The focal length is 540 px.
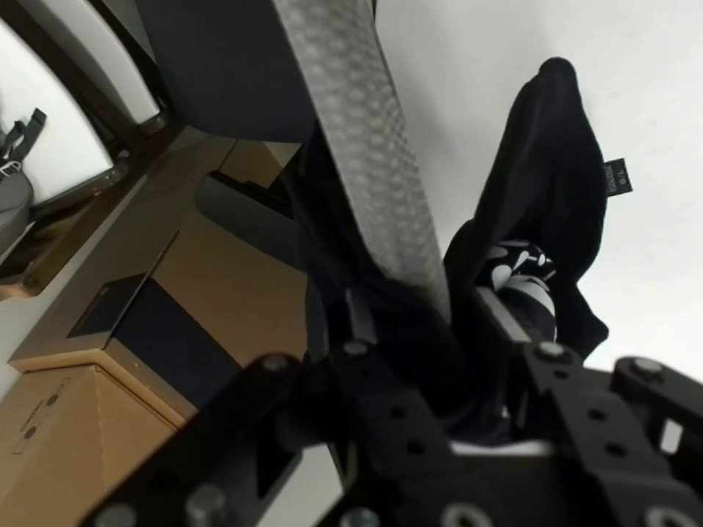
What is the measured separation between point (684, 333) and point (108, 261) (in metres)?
1.058

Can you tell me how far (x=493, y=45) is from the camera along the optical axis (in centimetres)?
42.5

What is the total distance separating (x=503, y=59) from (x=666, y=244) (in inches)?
9.15

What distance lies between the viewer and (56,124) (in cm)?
78.2

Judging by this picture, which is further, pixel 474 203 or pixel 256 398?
pixel 474 203

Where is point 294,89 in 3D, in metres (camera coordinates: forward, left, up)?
(0.751, 0.080, 0.244)

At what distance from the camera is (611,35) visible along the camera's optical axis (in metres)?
0.399

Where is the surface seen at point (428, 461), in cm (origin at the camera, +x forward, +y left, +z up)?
(8.6, -1.2, -3.1)

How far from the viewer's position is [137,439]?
38.83 inches

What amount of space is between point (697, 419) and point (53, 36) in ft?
3.242

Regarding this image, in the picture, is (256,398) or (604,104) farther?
(604,104)

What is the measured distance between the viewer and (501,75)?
17.33 inches

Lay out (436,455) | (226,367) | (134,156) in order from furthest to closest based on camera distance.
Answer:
(226,367)
(134,156)
(436,455)

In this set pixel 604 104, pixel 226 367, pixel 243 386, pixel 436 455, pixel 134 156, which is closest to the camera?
pixel 436 455

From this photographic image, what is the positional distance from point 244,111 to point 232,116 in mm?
28

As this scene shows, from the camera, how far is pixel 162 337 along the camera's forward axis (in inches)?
39.97

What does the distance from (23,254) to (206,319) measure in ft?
1.233

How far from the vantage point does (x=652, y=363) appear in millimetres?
130

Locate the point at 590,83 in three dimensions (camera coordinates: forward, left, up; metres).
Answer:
(0.427, -0.183, 0.139)

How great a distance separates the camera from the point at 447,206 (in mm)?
551

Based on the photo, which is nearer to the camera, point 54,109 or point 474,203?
point 474,203

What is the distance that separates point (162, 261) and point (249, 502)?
1012mm

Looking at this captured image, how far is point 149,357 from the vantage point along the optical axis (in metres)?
0.984
